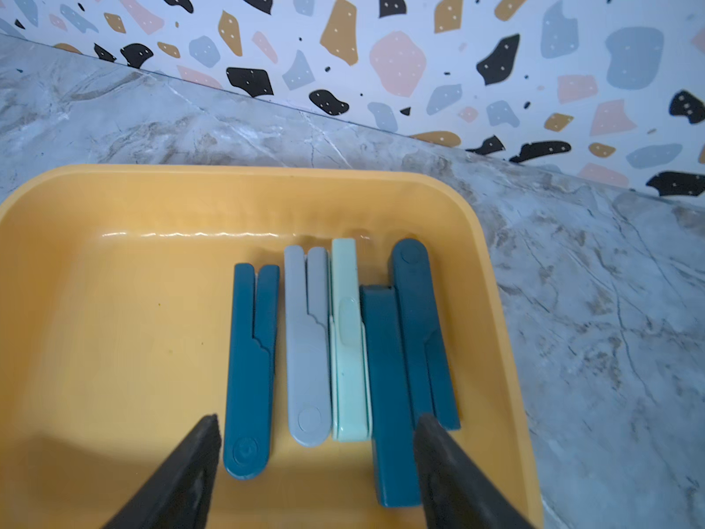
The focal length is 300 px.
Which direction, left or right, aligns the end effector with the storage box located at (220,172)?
left
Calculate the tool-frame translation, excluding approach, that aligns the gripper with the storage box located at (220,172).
7.8 cm to the left and 4.4 cm up
